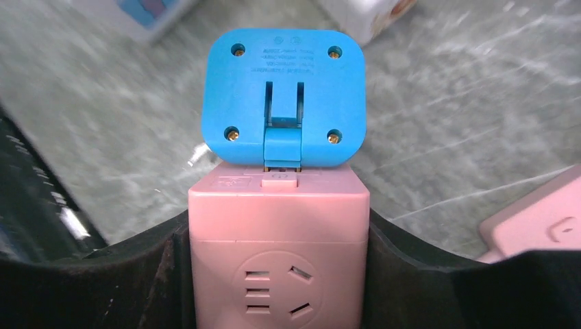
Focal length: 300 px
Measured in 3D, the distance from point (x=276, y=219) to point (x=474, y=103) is 0.20 meters.
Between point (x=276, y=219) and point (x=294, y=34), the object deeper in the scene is point (x=294, y=34).
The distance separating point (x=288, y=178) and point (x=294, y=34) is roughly 0.06 meters.
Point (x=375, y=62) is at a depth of 0.23 meters.
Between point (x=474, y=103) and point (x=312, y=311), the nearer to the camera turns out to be point (x=312, y=311).
